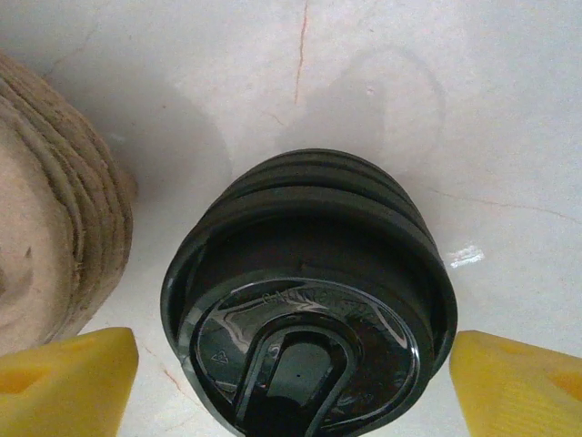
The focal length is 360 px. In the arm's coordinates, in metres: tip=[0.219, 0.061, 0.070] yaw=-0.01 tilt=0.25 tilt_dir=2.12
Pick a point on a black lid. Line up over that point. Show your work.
Black lid: at (310, 309)
Where the gripper would land: (294, 346)
Offset right in the image: about 0.004 m
Offset up in the image: about 0.011 m
Image right, in the arm's axes = (cos(yaw), sin(yaw)) = (cos(-0.01), sin(-0.01)) = (1.000, -0.010)
Image up, in the arm's axes = (-sin(yaw), cos(yaw)) = (0.010, 1.000)
Move = offset right * image right + offset up * image up = 0.004 * (1.000, -0.010) + 0.011 * (0.010, 1.000) = (0.004, 0.011) m
New position = tip + move = (0.219, 0.061) + (0.004, 0.011) = (0.223, 0.072) m
Distance to move = sqrt(0.004^2 + 0.011^2) = 0.012 m
Lined up before moving (within 0.02 m)? 0.012 < 0.02, so yes
